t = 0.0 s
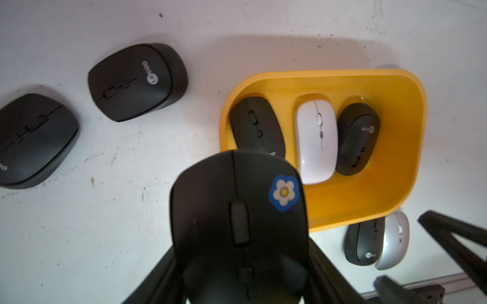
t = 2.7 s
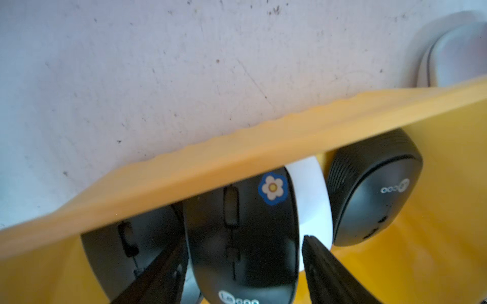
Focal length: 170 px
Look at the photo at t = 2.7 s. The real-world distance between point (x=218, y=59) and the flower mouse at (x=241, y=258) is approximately 10 centimeters.
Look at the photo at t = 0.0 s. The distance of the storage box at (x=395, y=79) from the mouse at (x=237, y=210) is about 24 centimeters.
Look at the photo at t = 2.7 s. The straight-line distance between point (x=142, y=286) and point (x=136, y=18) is 11 centimeters.
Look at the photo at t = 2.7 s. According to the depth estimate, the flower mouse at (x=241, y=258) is 8 centimeters from the camera.
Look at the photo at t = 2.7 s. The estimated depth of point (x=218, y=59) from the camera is 9 centimeters.
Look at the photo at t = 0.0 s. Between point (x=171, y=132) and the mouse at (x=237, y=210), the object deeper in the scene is point (x=171, y=132).
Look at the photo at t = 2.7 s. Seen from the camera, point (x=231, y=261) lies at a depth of 8 centimeters.
